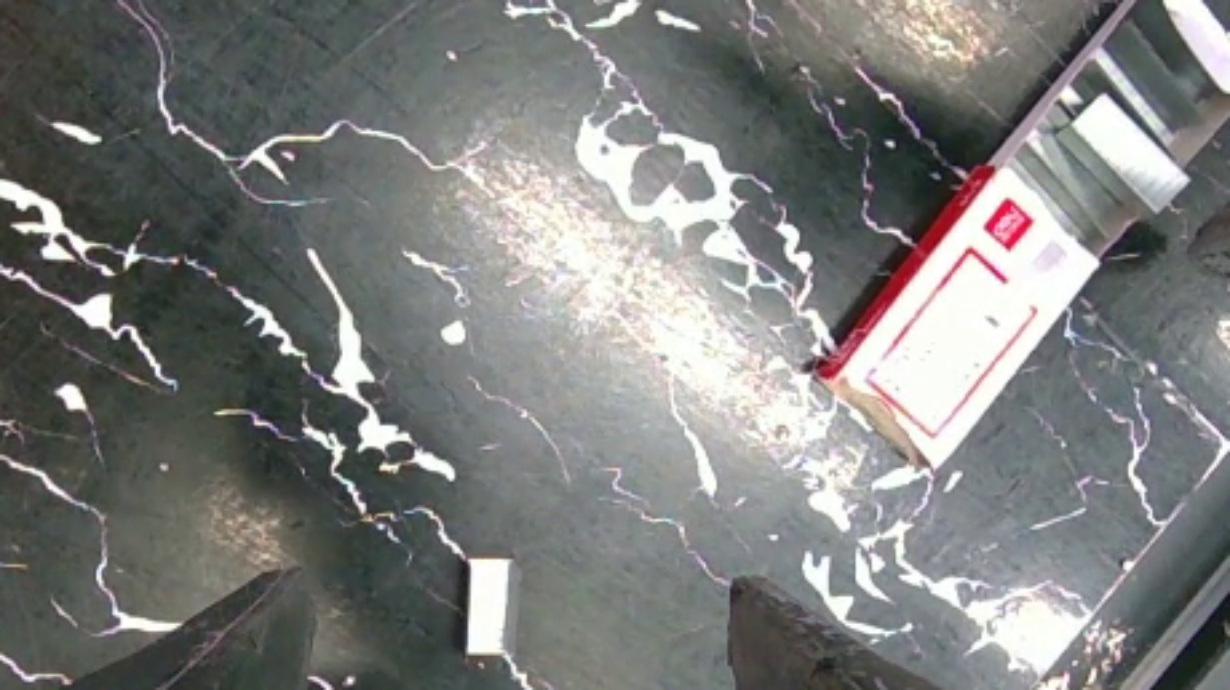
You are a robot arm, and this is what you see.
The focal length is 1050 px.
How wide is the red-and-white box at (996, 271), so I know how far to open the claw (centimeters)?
4.1
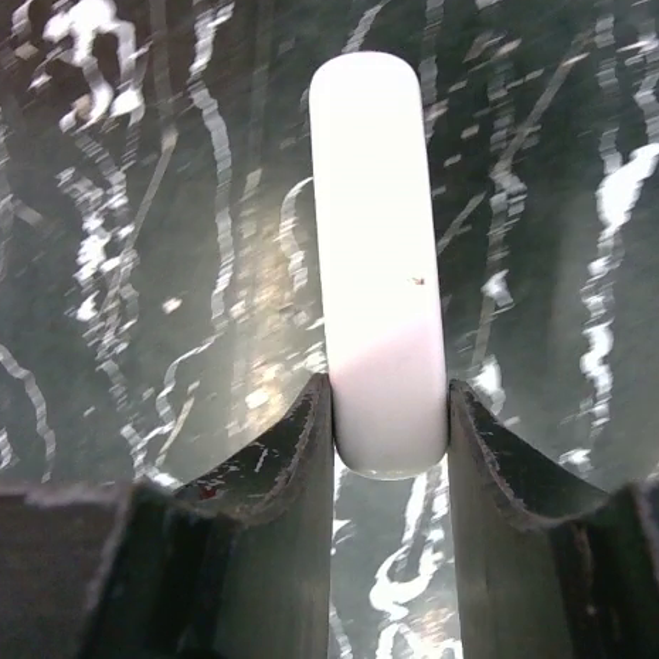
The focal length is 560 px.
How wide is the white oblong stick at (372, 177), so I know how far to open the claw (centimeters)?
2.8
